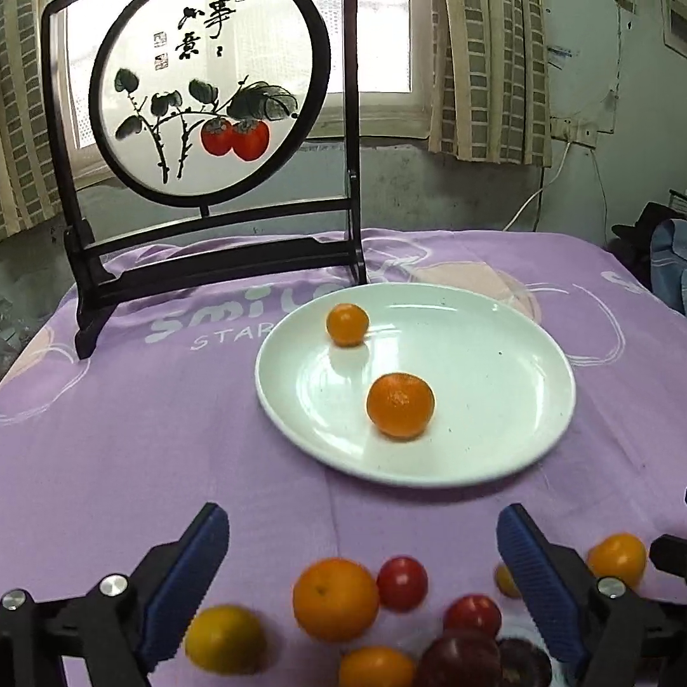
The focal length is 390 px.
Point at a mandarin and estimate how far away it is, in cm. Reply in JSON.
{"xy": [399, 403], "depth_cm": 25.3}
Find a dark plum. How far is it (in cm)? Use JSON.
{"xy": [461, 668], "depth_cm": 12.4}
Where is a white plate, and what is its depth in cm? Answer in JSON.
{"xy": [489, 378], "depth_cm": 32.1}
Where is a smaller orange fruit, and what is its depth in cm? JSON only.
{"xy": [348, 325], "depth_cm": 34.2}
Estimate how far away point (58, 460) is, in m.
0.250
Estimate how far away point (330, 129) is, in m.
0.819
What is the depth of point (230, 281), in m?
0.456
